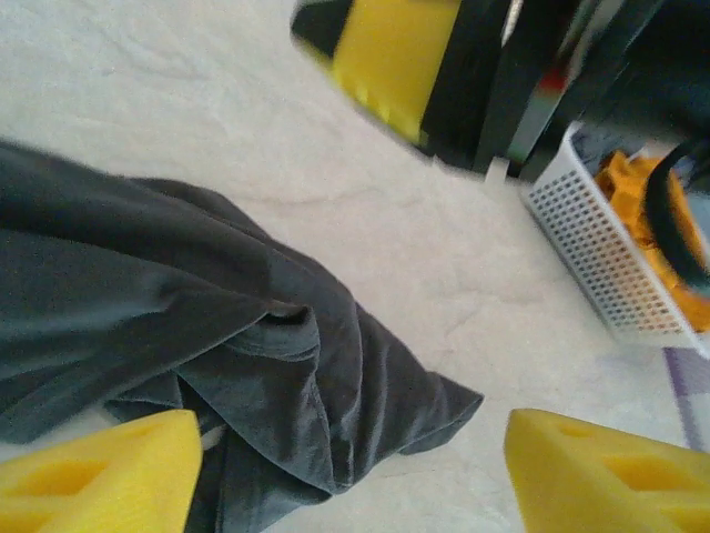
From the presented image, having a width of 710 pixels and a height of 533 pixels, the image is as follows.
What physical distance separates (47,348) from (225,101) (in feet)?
0.85

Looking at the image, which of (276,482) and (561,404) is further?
(561,404)

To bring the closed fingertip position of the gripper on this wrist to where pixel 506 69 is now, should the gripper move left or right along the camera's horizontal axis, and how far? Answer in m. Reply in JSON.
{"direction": "right", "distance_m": 0.034}

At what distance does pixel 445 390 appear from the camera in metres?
0.37

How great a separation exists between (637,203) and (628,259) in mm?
111

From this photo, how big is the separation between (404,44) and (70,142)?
272 mm

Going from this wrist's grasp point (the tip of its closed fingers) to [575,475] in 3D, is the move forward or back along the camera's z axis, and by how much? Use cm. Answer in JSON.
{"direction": "back", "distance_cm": 2.6}

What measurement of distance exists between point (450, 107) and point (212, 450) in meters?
0.25

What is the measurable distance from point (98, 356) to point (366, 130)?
0.36 meters

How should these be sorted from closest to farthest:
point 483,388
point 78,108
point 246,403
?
point 246,403
point 78,108
point 483,388

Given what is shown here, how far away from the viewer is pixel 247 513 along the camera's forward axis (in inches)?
10.56

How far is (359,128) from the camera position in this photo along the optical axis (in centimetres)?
48.7

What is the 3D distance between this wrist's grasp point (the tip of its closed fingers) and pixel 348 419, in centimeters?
21.6

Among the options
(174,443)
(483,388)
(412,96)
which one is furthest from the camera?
(483,388)

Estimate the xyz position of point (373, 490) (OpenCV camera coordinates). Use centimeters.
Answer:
(1.9, 17.3, 33.7)

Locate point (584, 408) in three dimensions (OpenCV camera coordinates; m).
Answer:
(0.287, 0.170, 0.526)

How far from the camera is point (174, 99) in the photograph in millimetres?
369

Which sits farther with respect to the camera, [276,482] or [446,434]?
[446,434]

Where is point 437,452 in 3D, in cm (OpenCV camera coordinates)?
(7.9, 16.3, 38.3)

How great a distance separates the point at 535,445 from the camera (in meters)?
0.08

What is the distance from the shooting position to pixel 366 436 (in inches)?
12.04

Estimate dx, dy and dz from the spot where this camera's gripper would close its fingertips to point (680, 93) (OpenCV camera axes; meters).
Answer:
(0.073, -0.074, 0.004)

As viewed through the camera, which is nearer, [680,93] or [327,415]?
[680,93]

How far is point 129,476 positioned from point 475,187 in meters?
0.56

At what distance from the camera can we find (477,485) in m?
0.39

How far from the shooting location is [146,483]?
0.233 feet

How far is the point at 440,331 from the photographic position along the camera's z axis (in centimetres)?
43.9
